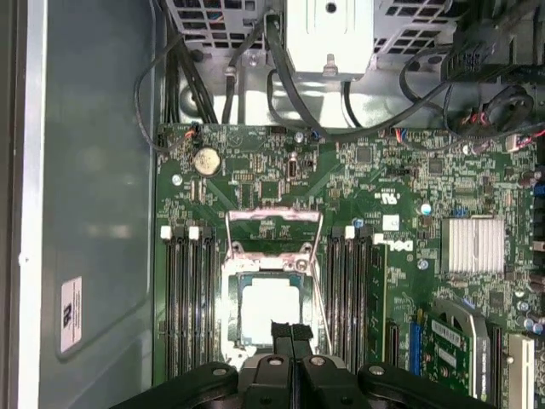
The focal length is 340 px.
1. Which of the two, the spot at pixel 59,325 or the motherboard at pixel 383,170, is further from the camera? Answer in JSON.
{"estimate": "motherboard at pixel 383,170"}
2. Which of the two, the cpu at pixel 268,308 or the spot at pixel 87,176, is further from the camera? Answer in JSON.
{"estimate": "cpu at pixel 268,308"}
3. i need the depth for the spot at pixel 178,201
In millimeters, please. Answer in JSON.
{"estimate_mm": 265}
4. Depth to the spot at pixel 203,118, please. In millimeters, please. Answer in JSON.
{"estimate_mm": 275}
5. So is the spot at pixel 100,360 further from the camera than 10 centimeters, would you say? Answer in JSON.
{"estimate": true}
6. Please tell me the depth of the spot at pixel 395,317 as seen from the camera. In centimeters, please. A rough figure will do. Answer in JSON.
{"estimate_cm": 27}
